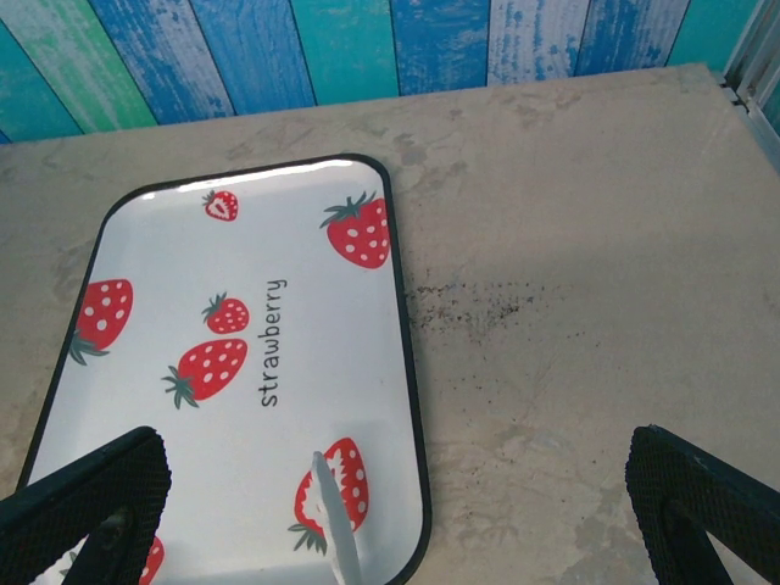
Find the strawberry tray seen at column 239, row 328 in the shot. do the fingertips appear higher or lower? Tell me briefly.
The fingertips are lower in the shot.

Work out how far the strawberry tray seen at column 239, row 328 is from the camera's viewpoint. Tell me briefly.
It's about 371 mm away.

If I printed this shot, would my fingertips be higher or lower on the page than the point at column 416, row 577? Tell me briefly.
The fingertips are higher in the shot.

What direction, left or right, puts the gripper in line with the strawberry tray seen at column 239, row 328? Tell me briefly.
I'm going with left.

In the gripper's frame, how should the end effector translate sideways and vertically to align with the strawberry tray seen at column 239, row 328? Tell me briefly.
Go 122 mm to the left and 125 mm down.

